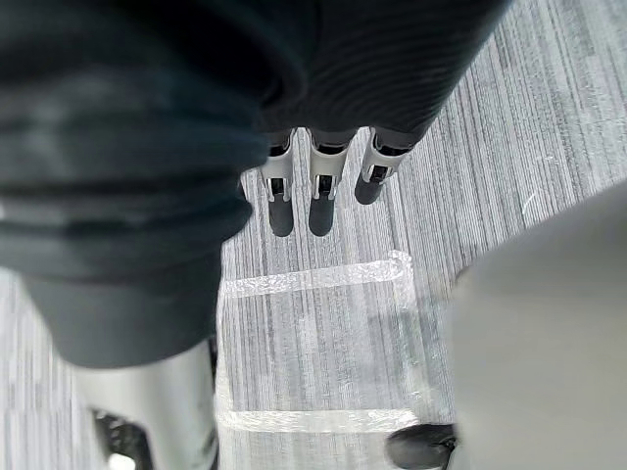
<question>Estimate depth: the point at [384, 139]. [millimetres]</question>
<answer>It's roughly 111 mm from the lens.</answer>
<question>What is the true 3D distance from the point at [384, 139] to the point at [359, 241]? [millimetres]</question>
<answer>Straight line: 442 mm.</answer>
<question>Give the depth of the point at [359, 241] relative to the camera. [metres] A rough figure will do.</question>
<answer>0.55 m.</answer>
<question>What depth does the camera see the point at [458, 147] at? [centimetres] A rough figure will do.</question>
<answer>Estimated at 52 cm.</answer>
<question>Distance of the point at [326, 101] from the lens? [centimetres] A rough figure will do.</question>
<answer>Estimated at 7 cm.</answer>
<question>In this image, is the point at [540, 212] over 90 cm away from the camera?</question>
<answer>Nope.</answer>
